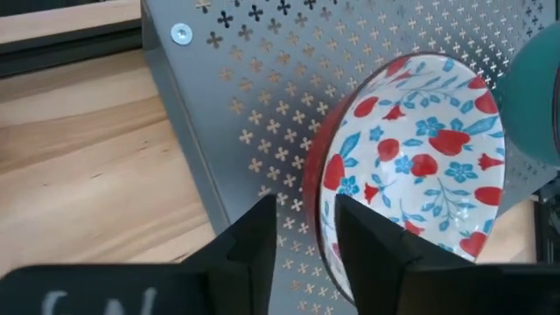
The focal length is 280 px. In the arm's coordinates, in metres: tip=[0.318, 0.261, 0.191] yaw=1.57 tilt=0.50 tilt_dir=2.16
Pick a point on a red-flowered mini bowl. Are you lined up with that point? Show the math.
Red-flowered mini bowl: pixel (407, 151)
Going straight down, the gripper lands at: (266, 190)
Gap right in the picture: about 0.080 m
Gap up in the picture: about 0.020 m
Picture right, in the arm's axes = (cos(yaw), sin(yaw)) = (cos(1.57), sin(1.57)) = (0.001, 1.000)
Picture up, in the arm's axes = (-sin(yaw), cos(yaw)) = (-1.000, 0.001)
Move = gap right * picture right + gap up * picture up = 0.080 * (0.001, 1.000) + 0.020 * (-1.000, 0.001) = (-0.020, 0.080) m
Target = tip + move = (0.318, 0.261) + (-0.020, 0.080) = (0.298, 0.341) m
Distance to move = sqrt((-0.020)^2 + 0.080^2) = 0.082 m
Lined up (within 0.02 m)? 0.082 >= 0.02, so no
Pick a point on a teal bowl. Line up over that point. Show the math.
Teal bowl: pixel (528, 88)
Going straight down, the gripper lands at: (266, 190)
Gap right in the picture: about 0.161 m
Gap up in the picture: about 0.058 m
Picture right, in the arm's axes = (cos(yaw), sin(yaw)) = (cos(1.57), sin(1.57)) = (0.001, 1.000)
Picture up, in the arm's axes = (-sin(yaw), cos(yaw)) = (-1.000, 0.001)
Move = gap right * picture right + gap up * picture up = 0.161 * (0.001, 1.000) + 0.058 * (-1.000, 0.001) = (-0.058, 0.161) m
Target = tip + move = (0.318, 0.261) + (-0.058, 0.161) = (0.260, 0.422) m
Distance to move = sqrt((-0.058)^2 + 0.161^2) = 0.171 m
Lined up to begin with (within 0.02 m)? 0.171 >= 0.02, so no
